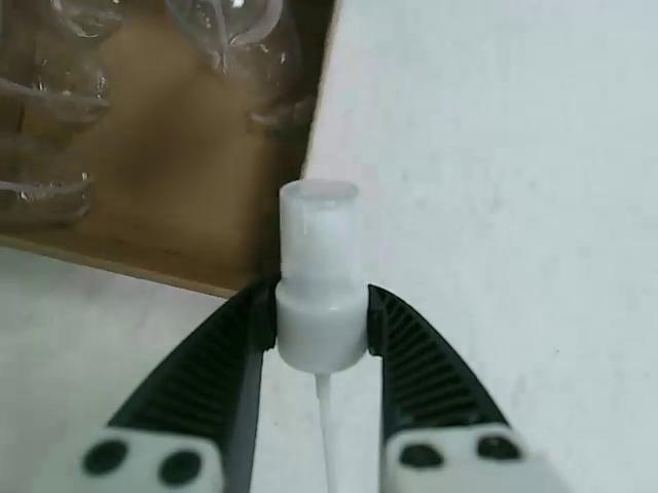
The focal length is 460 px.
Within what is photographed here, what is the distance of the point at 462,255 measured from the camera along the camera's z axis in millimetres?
250

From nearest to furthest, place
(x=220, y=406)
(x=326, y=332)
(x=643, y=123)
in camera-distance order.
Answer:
(x=220, y=406) → (x=326, y=332) → (x=643, y=123)

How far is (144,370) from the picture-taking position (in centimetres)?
25.4

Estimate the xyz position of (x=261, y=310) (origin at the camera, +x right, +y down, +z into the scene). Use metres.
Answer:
(-0.021, 0.017, 0.126)

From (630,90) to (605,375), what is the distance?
15.2cm

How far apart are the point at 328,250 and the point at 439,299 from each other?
0.468 ft

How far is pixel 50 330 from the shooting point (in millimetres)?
253

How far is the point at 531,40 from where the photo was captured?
0.249 meters

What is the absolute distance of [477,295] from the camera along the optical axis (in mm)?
250

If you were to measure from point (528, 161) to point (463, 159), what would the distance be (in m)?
0.035

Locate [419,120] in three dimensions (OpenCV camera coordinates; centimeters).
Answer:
(4.4, -6.8, 25.1)

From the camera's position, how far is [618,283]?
0.248 m

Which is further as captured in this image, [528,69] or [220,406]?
[528,69]

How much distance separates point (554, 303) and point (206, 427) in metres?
0.216

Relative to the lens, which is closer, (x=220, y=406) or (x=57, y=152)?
(x=220, y=406)

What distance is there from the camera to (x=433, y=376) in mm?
101

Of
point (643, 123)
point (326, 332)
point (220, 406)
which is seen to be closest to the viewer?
point (220, 406)

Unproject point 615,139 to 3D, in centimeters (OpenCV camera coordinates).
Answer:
(14.7, -5.7, 24.7)

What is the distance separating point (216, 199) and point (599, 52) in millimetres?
220

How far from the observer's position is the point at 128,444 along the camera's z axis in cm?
7.5

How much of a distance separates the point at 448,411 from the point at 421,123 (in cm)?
19.0

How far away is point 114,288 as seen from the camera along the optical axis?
25.2 centimetres

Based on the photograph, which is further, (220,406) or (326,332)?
(326,332)
